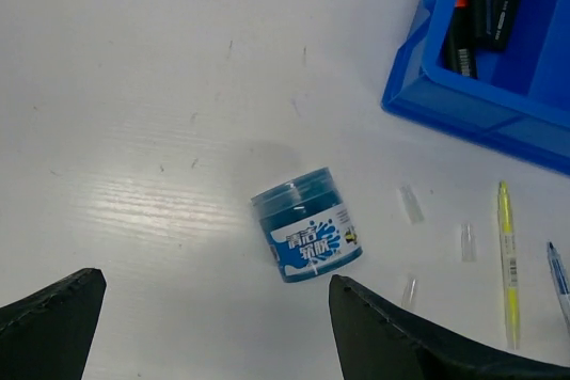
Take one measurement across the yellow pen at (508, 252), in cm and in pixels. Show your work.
Physical size ≈ 14.4 cm
Edge pixels: (503, 181), (515, 347)
Size in pixels = sqrt((515 - 503)^2 + (347 - 181)^2) = 166 px
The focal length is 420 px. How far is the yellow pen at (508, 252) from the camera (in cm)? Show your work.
Distance = focal length * physical size / size in pixels = 420 * 14.4 / 166 = 36.4 cm
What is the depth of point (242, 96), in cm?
35.5
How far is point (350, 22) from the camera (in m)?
0.36
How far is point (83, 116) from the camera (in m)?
0.35
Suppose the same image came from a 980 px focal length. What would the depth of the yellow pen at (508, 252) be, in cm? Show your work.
Distance = focal length * physical size / size in pixels = 980 * 14.4 / 166 = 85.0 cm
